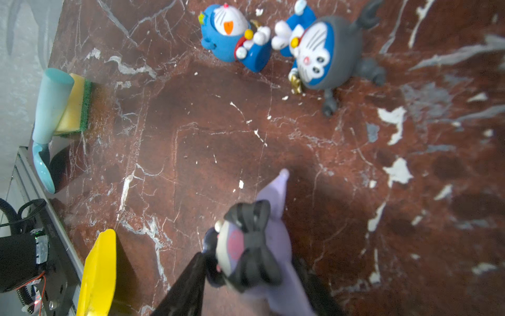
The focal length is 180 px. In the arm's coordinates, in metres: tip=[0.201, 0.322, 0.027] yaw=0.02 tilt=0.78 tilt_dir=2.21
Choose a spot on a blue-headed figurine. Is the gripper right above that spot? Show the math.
Blue-headed figurine: at (230, 37)
Where the gripper would land: (244, 260)
Gap right in the picture ≈ -0.004 m
Gap up in the picture ≈ 0.119 m
Picture right, in the arm's axes = (cos(yaw), sin(yaw)) = (cos(0.02), sin(0.02)) = (1.000, 0.020)
Picture up, in the arm's axes = (-sin(yaw), cos(yaw)) = (-0.020, 1.000)
Move = gap right × picture right + gap up × picture up = -0.004 × (1.000, 0.020) + 0.119 × (-0.020, 1.000) = (-0.006, 0.119) m
Goal = tip + move = (0.201, 0.322) + (-0.006, 0.119) = (0.195, 0.441) m
Length of the move = √((-0.006)² + 0.119²) = 0.119 m
Lined up (within 0.02 m)? 0.119 ≥ 0.02, so no
